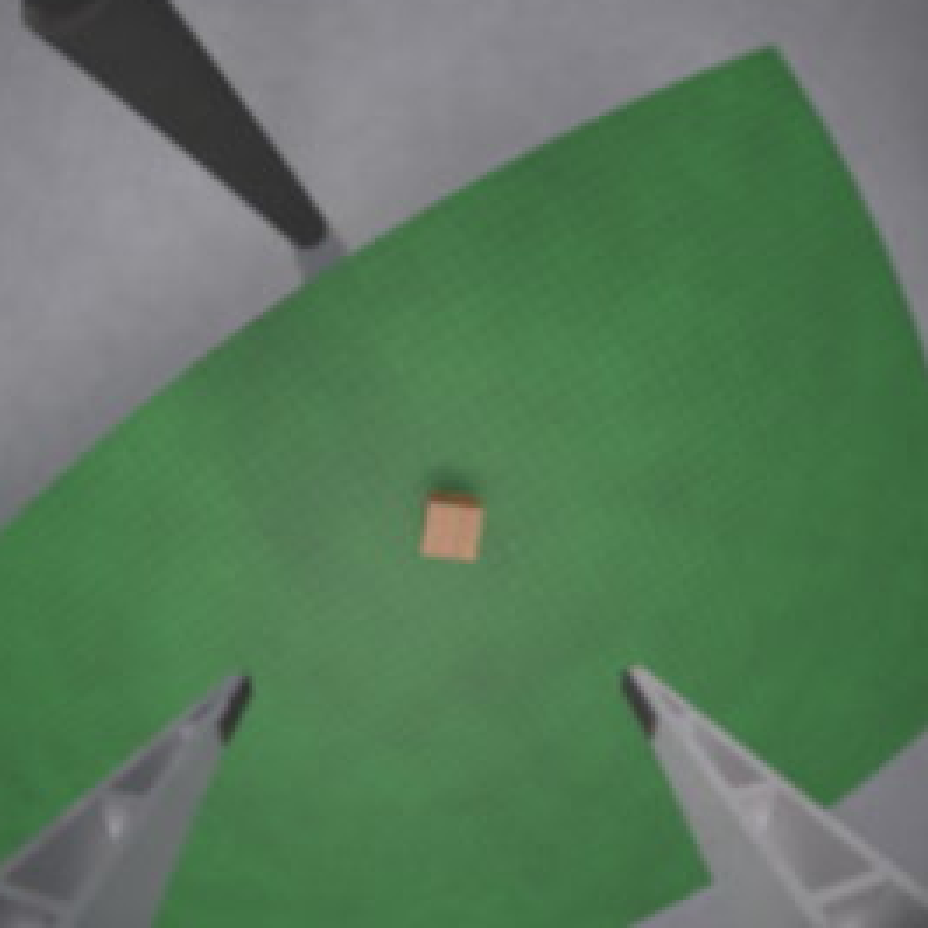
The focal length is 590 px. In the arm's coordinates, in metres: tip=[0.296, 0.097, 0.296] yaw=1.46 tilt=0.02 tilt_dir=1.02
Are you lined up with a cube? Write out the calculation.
Cube: at (449, 527)
Where the gripper would land: (426, 490)
Offset right in the picture ≈ 0.011 m
Offset up in the picture ≈ -0.013 m
Picture right, in the arm's axes = (cos(yaw), sin(yaw)) = (cos(1.46), sin(1.46)) = (0.111, 0.994)
Picture up, in the arm's axes = (-sin(yaw), cos(yaw)) = (-0.994, 0.111)
Move = offset right · picture right + offset up · picture up = 0.011 · (0.111, 0.994) + (-0.013) · (-0.994, 0.111) = (0.014, 0.009) m
Target = tip + move = (0.296, 0.097) + (0.014, 0.009) = (0.310, 0.106) m
Length of the move = √(0.014² + 0.009²) = 0.017 m
Lined up (within 0.02 m)? 0.017 < 0.02, so yes
